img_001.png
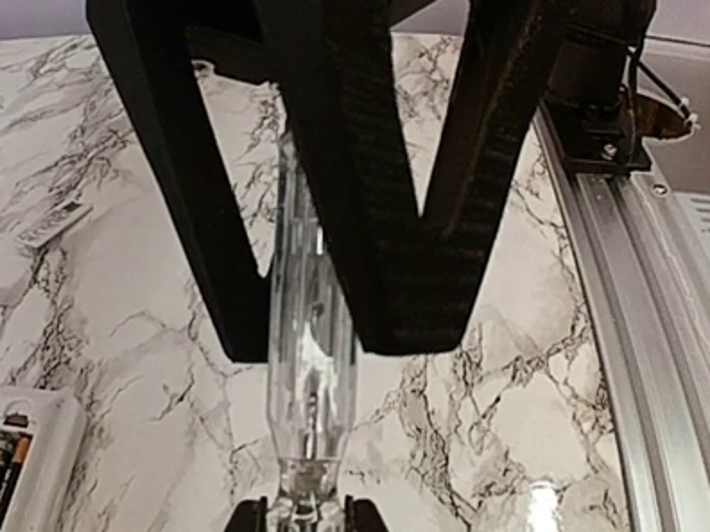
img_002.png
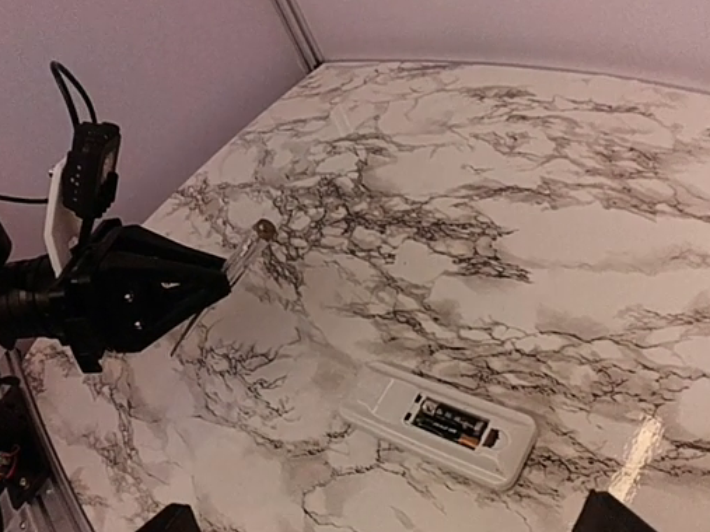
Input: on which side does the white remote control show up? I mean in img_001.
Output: left
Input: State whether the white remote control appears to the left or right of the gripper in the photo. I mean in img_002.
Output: right
